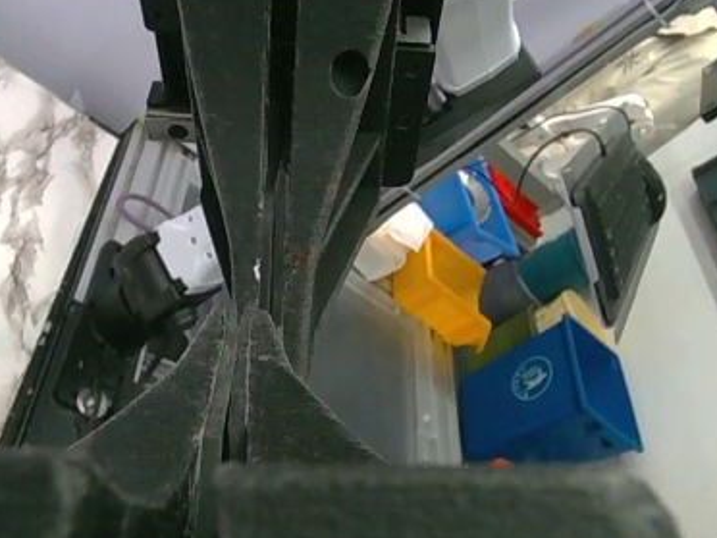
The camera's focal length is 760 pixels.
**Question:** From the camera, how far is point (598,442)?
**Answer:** Around 2.47 m.

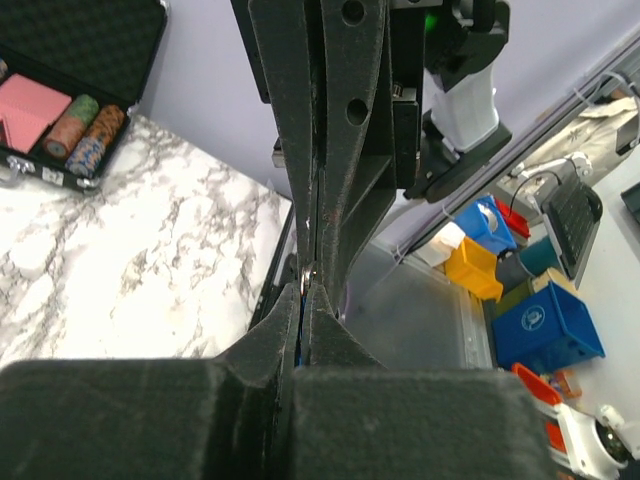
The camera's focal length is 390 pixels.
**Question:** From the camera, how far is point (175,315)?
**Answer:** Around 0.61 m.

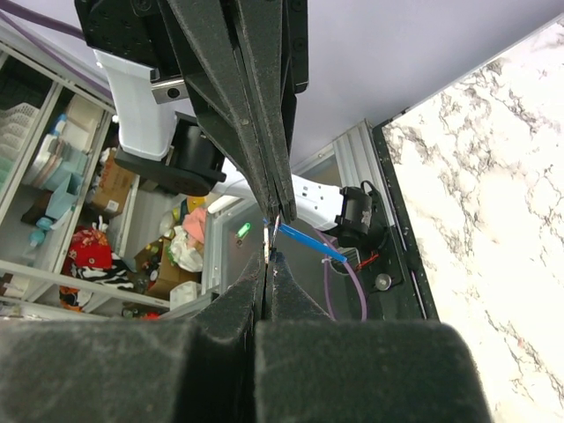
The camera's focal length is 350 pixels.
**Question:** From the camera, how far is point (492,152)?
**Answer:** Around 0.57 m.

